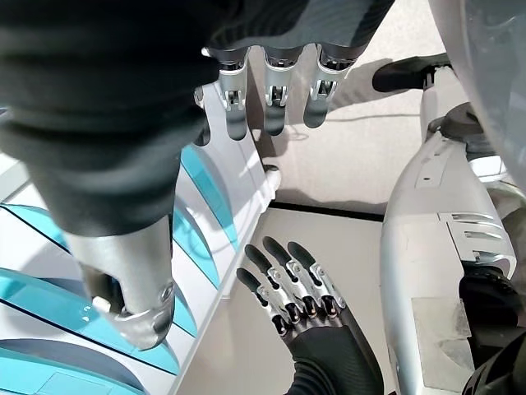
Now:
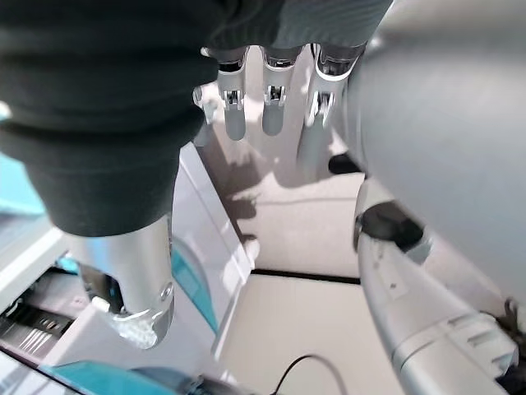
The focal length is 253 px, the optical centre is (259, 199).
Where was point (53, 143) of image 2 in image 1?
on the gripper
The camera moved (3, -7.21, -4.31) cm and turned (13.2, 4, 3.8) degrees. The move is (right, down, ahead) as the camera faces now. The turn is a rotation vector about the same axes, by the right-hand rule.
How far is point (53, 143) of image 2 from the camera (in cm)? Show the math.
Same point in image 1: it moves with the camera, so can't triangulate
Estimated depth ≈ 4.6 cm
